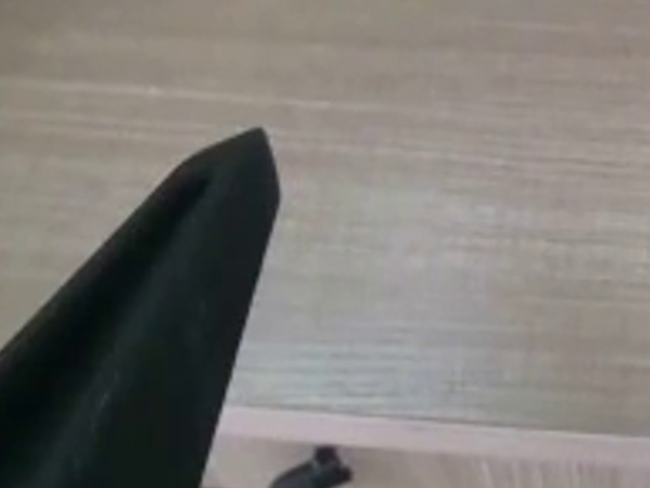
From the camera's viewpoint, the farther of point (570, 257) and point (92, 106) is point (92, 106).
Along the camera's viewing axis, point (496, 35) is 0.45 m out.
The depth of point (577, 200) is 0.40 m.
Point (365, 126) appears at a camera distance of 0.44 m.
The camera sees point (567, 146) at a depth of 0.42 m.
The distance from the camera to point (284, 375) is 0.39 m.
